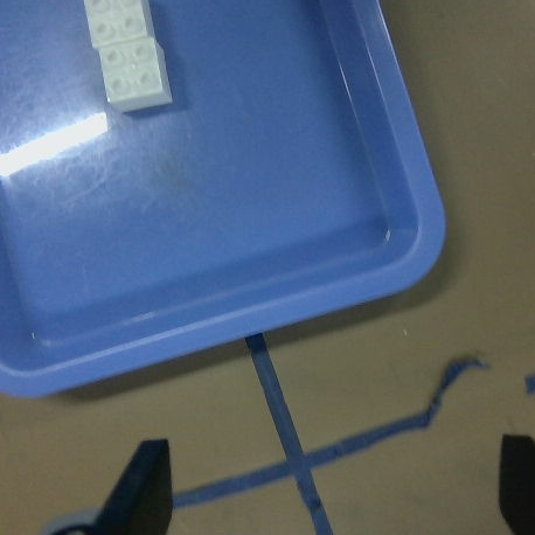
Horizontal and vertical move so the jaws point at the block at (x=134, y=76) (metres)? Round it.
left: 0.10, up: 0.14
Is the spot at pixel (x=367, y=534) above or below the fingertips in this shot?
below
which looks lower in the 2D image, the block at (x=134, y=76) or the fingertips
the fingertips
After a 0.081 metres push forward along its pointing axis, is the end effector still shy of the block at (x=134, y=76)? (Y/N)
Y
